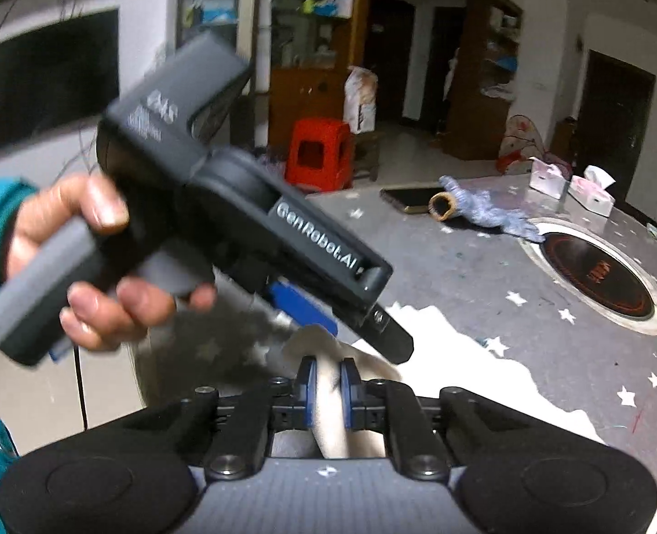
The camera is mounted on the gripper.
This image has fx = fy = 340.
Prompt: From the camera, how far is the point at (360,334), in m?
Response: Around 0.162 meters.

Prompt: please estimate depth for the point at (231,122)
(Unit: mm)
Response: Around 1816 millimeters.

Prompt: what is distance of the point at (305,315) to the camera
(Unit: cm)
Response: Around 22.1 centimeters.

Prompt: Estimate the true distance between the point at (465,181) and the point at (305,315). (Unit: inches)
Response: Around 22.8 inches.

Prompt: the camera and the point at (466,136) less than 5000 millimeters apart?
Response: Yes.

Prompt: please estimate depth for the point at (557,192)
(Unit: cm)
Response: Around 67.6 centimeters.

